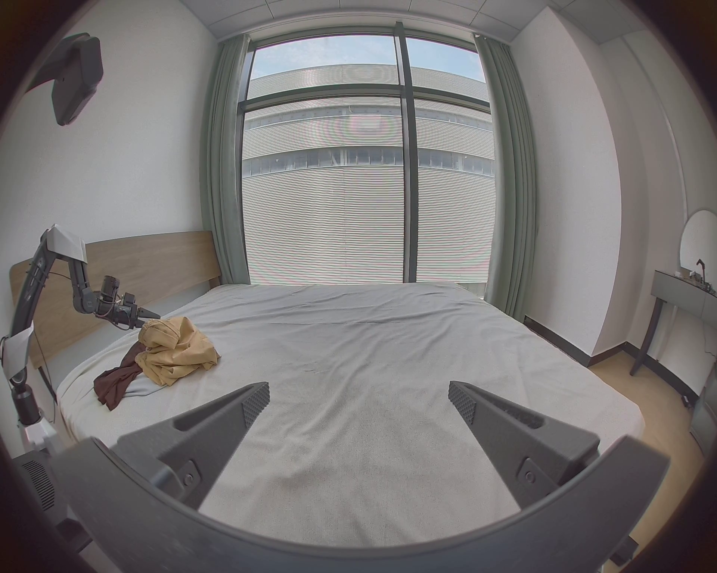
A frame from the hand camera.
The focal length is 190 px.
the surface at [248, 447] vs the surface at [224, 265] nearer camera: The surface at [248, 447].
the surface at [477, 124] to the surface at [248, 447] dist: 2.29 m.
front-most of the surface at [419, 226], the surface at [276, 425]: The surface at [276, 425].
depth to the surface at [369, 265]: 1.61 m.
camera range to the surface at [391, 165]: 1.40 m.
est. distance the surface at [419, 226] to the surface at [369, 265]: 0.51 m.
